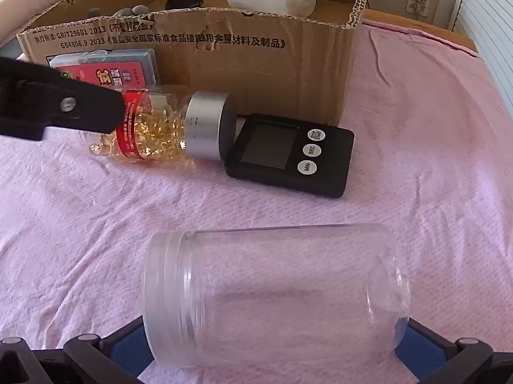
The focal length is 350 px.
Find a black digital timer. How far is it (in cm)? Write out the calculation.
Pixel: (285, 152)
Endpoints: (235, 142), (349, 165)
Span in pixels = √((349 - 235)² + (165 - 142)²) = 116 px
Real span ≈ 6.8 cm
Distance from the camera = focal length × real span / span in pixels = 350 × 6.8 / 116 = 20.5 cm
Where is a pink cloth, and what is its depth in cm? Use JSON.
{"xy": [30, 240], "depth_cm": 17.3}
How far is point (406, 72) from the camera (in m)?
0.273
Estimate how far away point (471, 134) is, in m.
0.226
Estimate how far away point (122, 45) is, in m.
0.187
